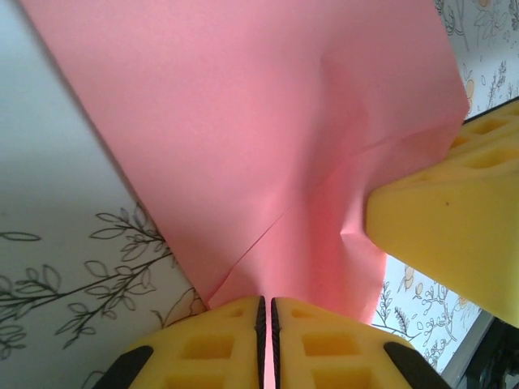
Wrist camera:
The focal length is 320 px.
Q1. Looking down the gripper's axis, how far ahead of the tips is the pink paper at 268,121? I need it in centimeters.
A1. 1.6 centimeters.

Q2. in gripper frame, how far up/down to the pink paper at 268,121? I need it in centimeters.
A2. Up by 5.2 centimeters.

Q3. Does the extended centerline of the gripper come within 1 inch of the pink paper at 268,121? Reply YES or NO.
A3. NO.

